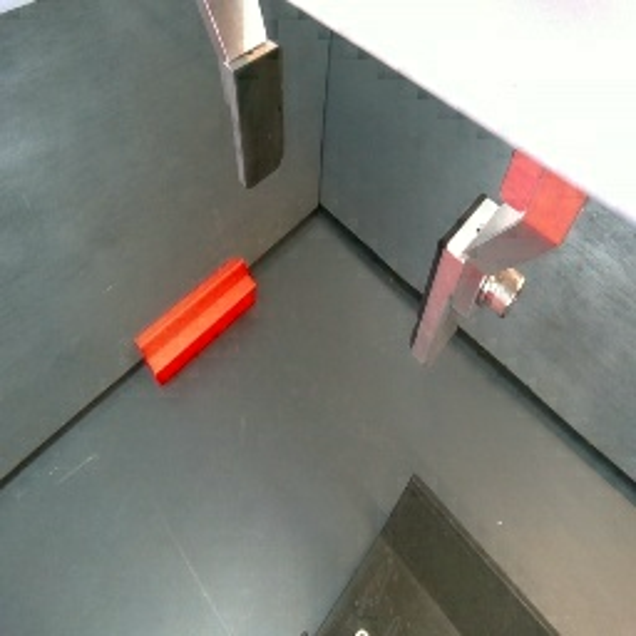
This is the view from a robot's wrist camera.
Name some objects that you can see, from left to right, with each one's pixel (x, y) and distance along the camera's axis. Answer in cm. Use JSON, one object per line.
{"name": "red plastic block", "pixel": [170, 344], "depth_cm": 31.7}
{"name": "red plastic block", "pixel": [550, 204], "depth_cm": 8.6}

